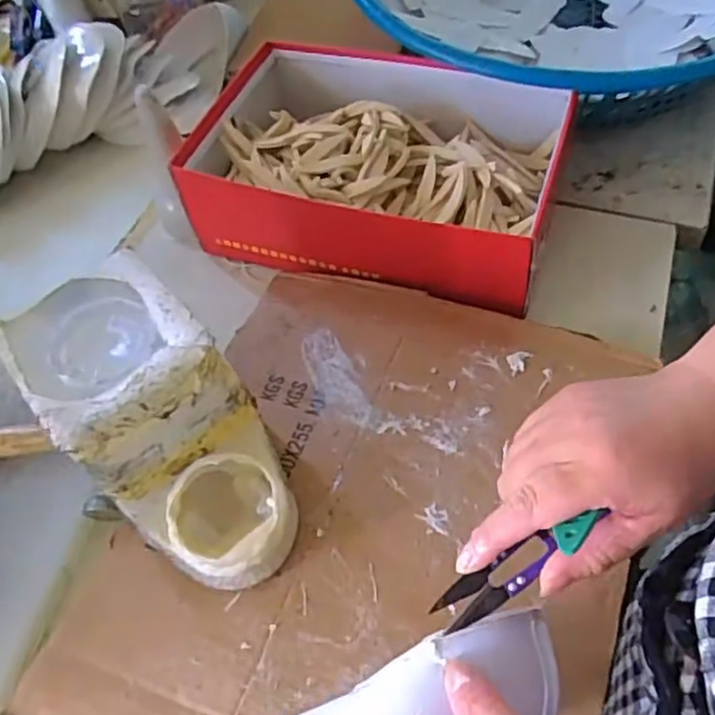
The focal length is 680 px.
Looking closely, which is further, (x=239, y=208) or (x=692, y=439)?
(x=239, y=208)

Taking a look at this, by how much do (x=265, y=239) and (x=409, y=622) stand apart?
1.146 feet

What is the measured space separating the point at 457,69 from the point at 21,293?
496 millimetres

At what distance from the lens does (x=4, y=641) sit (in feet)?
1.595

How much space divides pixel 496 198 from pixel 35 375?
38.1 cm

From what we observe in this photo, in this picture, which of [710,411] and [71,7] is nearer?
[710,411]

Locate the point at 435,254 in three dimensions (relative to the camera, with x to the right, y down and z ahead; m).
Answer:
(0.064, -0.084, 0.544)

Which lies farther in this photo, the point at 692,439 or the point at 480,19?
the point at 480,19

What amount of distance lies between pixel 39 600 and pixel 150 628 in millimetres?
93

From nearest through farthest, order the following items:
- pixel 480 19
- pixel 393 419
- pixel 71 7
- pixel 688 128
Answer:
pixel 393 419, pixel 688 128, pixel 480 19, pixel 71 7

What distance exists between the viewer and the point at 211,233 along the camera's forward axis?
65.2 cm

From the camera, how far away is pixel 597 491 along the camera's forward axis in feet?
0.954

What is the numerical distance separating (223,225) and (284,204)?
0.285 ft

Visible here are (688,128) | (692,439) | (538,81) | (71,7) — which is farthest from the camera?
(71,7)

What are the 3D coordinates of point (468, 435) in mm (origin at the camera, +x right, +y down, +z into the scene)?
(82, 57, 500)

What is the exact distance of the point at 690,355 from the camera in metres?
0.333

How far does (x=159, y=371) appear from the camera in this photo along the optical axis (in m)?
0.410

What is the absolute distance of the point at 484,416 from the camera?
1.668ft

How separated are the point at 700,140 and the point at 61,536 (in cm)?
71.5

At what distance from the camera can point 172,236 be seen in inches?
27.40

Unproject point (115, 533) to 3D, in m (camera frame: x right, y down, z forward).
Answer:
(-0.170, 0.124, 0.506)

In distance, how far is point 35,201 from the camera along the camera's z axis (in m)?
0.790

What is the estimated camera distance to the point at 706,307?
1151mm
